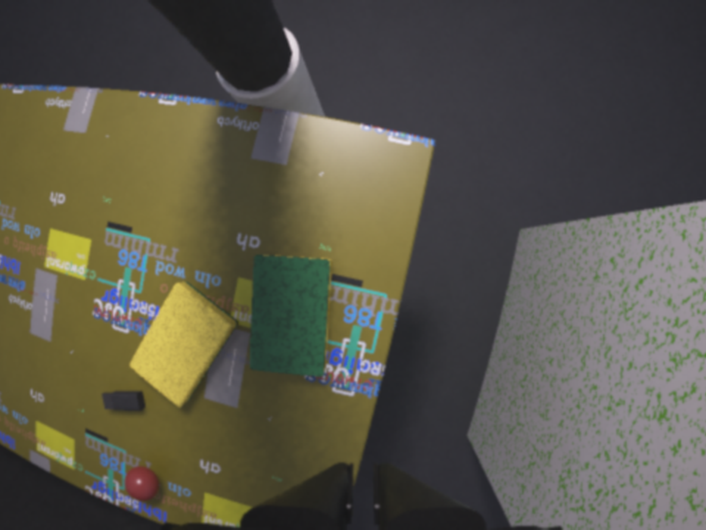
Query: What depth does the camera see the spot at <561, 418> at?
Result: 59 centimeters
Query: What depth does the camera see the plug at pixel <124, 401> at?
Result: 43 centimeters
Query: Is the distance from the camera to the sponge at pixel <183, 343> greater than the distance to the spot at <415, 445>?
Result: no
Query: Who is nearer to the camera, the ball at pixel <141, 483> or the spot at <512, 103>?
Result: the ball at pixel <141, 483>
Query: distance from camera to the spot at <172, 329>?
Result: 42 centimeters
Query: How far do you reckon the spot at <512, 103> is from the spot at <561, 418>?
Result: 77 centimeters
